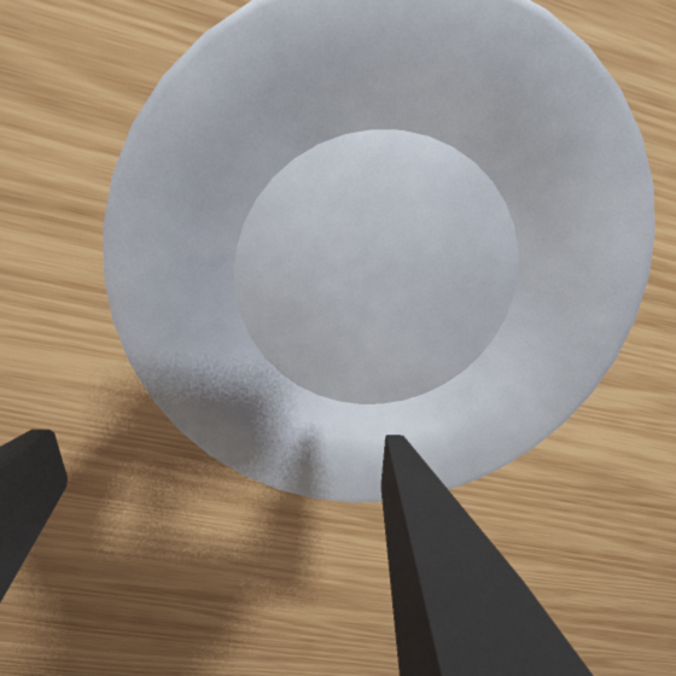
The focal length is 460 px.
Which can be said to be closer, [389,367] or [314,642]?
[389,367]

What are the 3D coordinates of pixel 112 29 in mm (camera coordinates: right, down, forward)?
(-81, -111, 168)

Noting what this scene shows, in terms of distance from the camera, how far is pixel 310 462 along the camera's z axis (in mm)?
235

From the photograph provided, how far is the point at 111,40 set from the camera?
169mm

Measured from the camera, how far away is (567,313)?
0.21 m

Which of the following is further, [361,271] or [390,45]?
[361,271]

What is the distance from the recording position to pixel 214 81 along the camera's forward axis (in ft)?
0.52

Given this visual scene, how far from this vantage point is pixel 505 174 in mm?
191

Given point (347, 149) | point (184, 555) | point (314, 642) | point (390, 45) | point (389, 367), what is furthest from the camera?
point (314, 642)

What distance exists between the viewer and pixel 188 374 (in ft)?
0.69

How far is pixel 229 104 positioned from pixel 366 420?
154mm

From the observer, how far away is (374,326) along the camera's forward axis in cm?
21.9

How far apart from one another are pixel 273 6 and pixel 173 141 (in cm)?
5.6

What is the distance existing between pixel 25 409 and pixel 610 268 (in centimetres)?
28.2

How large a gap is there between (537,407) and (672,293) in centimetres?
8.5

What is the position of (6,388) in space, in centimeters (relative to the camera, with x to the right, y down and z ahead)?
(-16.2, 2.4, 22.7)

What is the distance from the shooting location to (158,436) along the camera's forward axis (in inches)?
9.58
